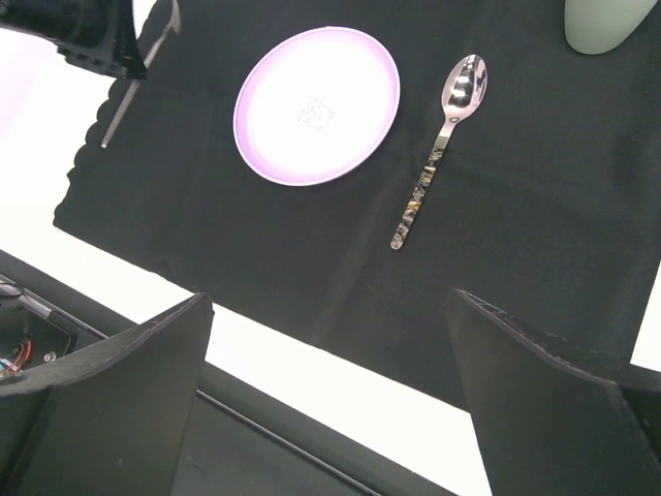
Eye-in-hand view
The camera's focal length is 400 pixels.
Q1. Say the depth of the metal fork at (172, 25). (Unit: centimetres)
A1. 59.5 centimetres.

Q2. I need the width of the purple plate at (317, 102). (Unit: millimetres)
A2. 199 millimetres.

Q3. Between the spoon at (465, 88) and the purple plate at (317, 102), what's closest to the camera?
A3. The spoon.

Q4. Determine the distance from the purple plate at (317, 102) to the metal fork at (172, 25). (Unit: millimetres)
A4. 298 millimetres.

